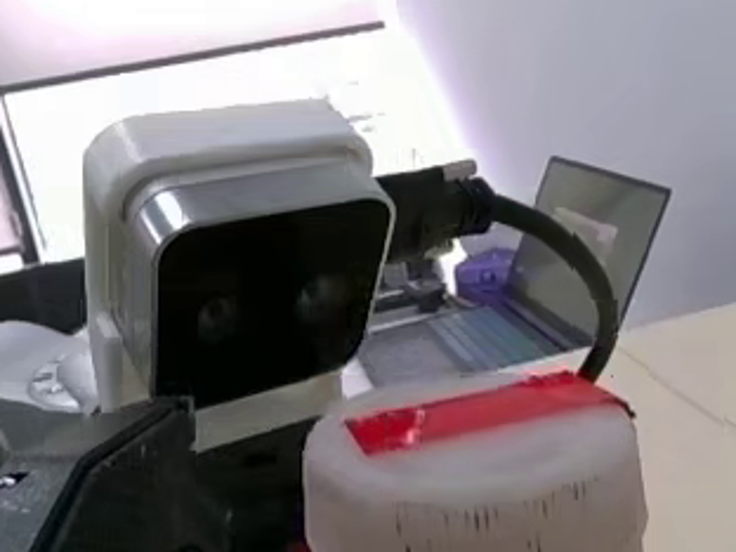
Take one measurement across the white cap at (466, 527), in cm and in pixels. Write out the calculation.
Real size: about 3.7 cm
Opposite edges: (310, 541), (644, 513)
Size in the image = sqrt((644 - 310)^2 + (541 - 513)^2) = 335 px
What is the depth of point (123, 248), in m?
0.139
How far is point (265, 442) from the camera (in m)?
0.164
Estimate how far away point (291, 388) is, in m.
0.159
